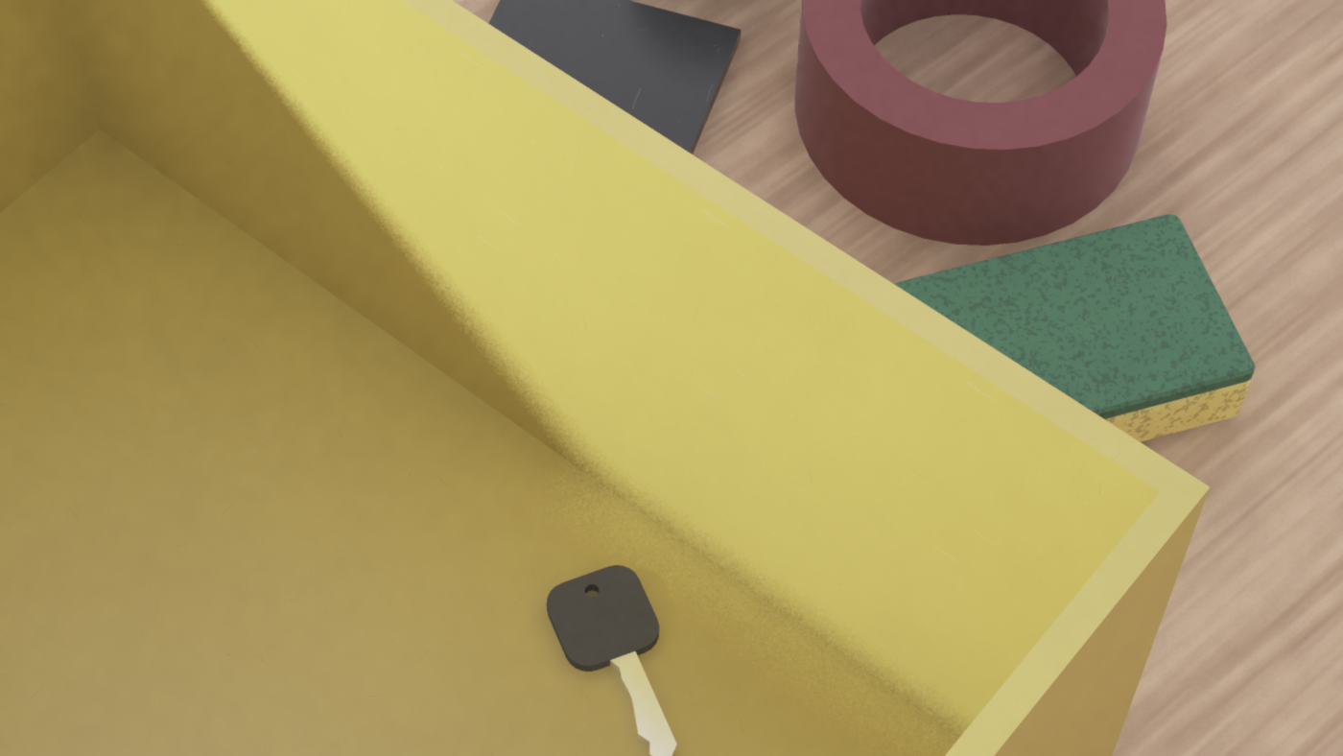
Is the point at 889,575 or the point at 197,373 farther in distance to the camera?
the point at 197,373

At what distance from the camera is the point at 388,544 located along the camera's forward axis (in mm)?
730

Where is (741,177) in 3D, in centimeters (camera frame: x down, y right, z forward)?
(-6.3, 2.2, 80.7)

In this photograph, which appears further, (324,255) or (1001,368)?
(324,255)

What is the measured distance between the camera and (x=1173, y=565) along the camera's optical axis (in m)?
0.57

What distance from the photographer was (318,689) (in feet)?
2.31

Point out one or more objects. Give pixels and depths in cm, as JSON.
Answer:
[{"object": "sponge", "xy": [1108, 324], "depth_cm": 74.5}, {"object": "key", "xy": [613, 640], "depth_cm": 71.0}]

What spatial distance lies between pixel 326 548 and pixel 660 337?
5.34 inches

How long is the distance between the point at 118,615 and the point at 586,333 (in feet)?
0.52

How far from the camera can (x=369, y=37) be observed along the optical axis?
2.120ft

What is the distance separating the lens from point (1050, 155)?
0.76 meters

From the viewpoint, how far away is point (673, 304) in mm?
636

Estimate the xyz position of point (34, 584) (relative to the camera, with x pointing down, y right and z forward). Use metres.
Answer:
(0.058, -0.180, 0.723)

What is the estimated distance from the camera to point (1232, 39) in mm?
839

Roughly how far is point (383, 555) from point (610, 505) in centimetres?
6.7

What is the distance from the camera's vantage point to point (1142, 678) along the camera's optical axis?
713 millimetres

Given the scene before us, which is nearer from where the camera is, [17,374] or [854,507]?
[854,507]

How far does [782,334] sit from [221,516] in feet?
0.67
